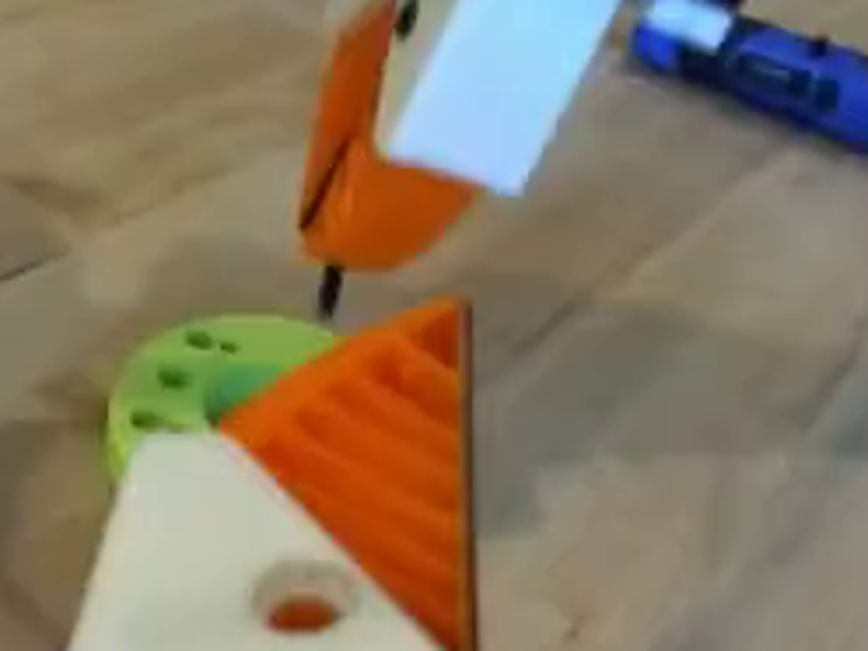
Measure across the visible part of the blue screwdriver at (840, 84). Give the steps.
Actual size ≈ 4.7 cm
Endpoints: (823, 139), (853, 46)
Size in the image = √((853 − 823)² + (139 − 46)²) = 98 px
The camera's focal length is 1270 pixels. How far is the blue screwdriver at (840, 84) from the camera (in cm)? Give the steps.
Distance from the camera = focal length × actual size ÷ size in the image = 1270 × 4.7 ÷ 98 = 60.9 cm
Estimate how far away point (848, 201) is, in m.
0.60
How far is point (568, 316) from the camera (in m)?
0.47
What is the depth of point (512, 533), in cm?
37.8
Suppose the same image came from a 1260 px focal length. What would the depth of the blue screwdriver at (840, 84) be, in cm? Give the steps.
Distance from the camera = focal length × actual size ÷ size in the image = 1260 × 4.7 ÷ 98 = 60.4 cm
